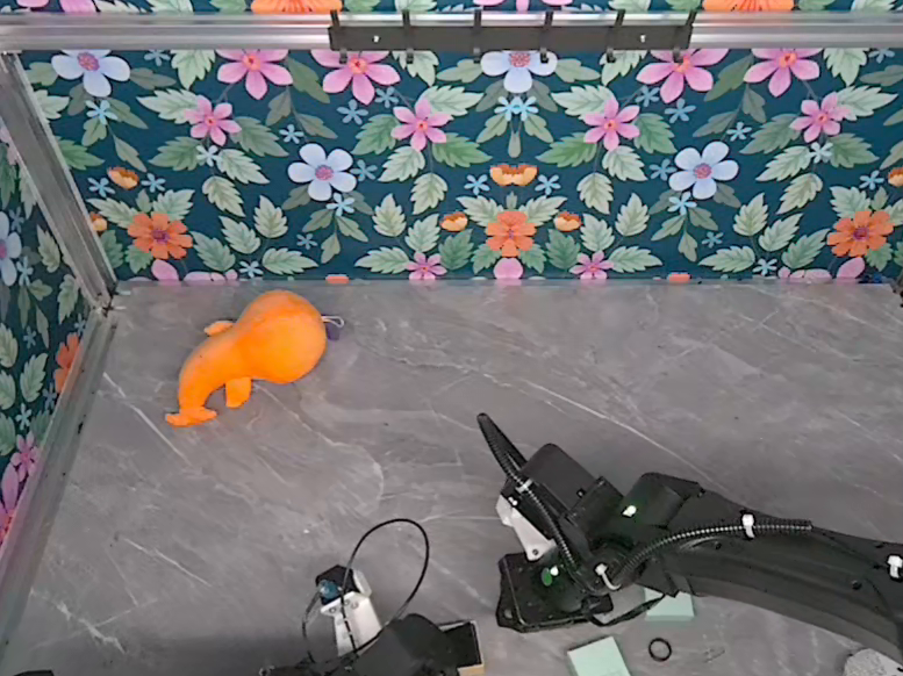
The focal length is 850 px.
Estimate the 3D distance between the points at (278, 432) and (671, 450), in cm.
49.2
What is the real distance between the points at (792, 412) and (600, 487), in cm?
50.9
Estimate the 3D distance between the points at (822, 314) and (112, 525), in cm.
97.4
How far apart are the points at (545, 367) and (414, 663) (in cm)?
54.7
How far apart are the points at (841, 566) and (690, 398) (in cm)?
59.0
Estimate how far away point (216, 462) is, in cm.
104.6
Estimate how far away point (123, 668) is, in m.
0.887
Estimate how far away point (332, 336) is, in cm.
112.3
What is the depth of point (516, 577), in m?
0.760
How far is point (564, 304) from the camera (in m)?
1.218
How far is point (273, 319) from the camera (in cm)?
106.9
